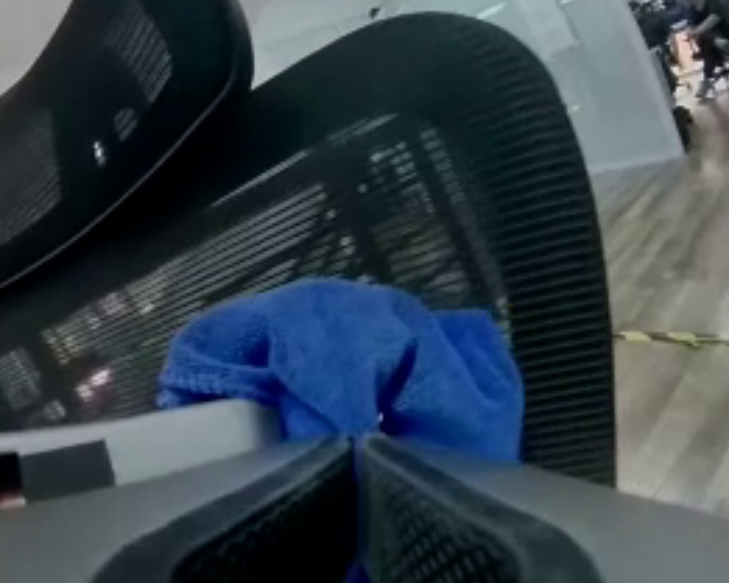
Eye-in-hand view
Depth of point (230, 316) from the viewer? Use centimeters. It's roughly 13.2 cm from the lens.
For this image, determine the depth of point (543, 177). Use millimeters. About 140 mm from the camera.
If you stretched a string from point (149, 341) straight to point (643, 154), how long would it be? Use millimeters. I'd say 3471 mm.
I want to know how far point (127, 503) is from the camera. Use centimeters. Looks like 6.9 cm.
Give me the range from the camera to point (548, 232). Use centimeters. It's about 14.5 cm away.
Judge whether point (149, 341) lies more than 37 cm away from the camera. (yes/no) no
